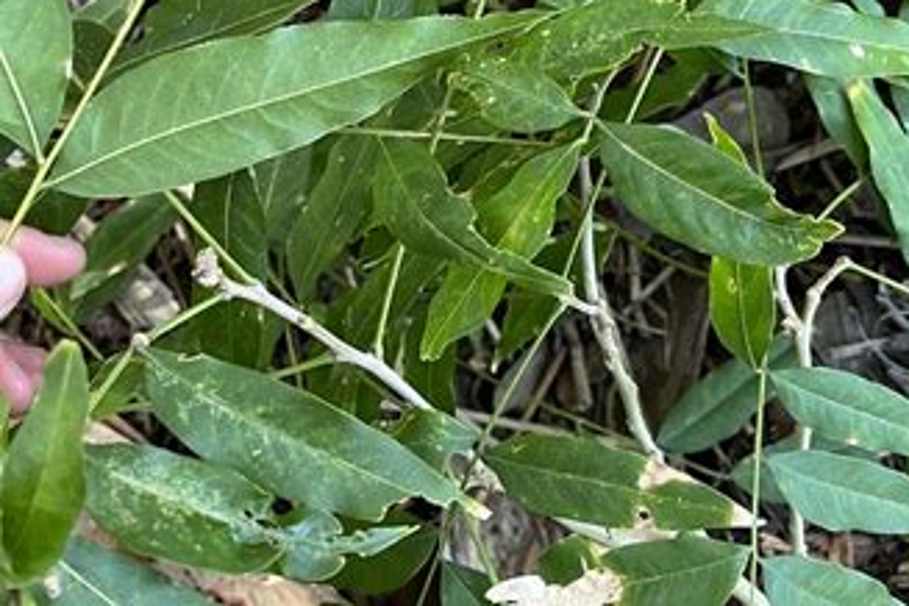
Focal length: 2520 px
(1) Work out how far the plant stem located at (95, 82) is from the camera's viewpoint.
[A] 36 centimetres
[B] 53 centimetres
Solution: B
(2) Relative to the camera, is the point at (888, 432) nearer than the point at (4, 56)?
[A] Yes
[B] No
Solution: B
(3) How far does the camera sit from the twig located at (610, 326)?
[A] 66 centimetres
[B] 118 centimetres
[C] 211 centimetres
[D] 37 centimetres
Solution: A
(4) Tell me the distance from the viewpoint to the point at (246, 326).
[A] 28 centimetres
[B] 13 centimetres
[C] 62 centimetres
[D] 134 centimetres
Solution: C
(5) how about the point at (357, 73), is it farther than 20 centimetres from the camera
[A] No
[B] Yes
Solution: B
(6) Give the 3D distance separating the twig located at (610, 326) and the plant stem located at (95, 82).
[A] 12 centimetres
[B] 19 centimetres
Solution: B
